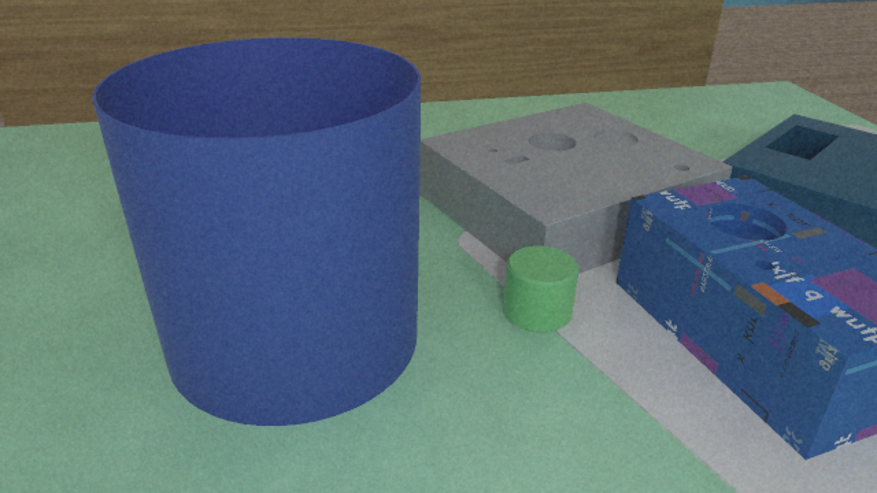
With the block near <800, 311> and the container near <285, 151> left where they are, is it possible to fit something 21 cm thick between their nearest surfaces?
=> nope
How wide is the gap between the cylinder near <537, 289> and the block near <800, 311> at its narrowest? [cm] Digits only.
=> 3
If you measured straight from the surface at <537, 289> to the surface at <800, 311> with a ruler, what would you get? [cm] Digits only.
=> 11
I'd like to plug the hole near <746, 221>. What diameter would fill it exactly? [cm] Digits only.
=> 4
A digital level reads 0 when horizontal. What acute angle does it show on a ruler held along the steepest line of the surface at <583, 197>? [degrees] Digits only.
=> 0
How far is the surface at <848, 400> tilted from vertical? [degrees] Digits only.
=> 0
